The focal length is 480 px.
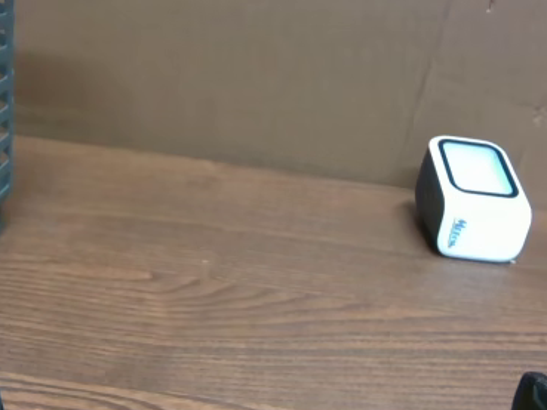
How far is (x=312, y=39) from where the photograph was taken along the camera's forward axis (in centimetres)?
56.3

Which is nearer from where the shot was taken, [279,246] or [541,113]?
[279,246]

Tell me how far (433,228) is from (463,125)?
0.17 m

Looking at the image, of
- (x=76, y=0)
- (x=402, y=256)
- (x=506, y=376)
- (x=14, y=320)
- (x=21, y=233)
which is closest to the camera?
(x=14, y=320)

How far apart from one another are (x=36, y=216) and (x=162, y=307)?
0.18 meters

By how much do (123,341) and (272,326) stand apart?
109 mm

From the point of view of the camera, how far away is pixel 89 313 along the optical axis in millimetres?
342

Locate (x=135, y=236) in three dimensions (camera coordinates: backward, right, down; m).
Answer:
(-0.440, -0.128, 0.029)

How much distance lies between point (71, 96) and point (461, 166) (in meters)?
0.47

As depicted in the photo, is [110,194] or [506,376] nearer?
[506,376]

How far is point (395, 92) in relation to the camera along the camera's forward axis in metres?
0.59

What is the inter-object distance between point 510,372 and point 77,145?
1.738 feet

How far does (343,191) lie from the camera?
0.60 m

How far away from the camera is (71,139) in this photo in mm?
624

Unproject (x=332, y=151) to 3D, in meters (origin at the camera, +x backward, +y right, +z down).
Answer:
(-0.622, 0.074, -0.067)

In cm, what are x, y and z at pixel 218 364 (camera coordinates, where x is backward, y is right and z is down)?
(-31.8, -3.7, 10.8)

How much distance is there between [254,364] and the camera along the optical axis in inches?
12.70

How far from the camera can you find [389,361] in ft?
1.14

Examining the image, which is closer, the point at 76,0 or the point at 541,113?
the point at 76,0

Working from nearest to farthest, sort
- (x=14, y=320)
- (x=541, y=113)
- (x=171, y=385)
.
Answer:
(x=171, y=385) < (x=14, y=320) < (x=541, y=113)

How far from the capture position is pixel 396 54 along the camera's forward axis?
22.35 inches

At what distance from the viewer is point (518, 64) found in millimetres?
570

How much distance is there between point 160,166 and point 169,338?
0.30 meters
